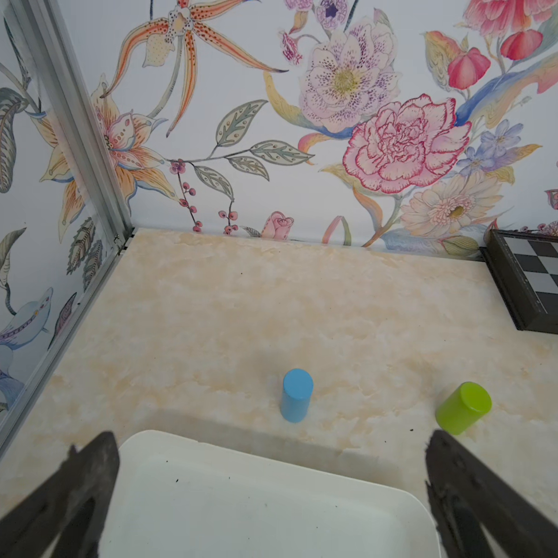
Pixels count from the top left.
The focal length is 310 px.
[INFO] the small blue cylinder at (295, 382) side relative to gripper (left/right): Right
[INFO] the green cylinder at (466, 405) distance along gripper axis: 148 mm
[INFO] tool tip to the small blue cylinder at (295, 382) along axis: 163 mm
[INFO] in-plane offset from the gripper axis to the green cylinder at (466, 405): Right by 181 mm, down by 151 mm
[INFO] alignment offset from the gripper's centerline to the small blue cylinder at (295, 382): Right by 20 mm, down by 138 mm
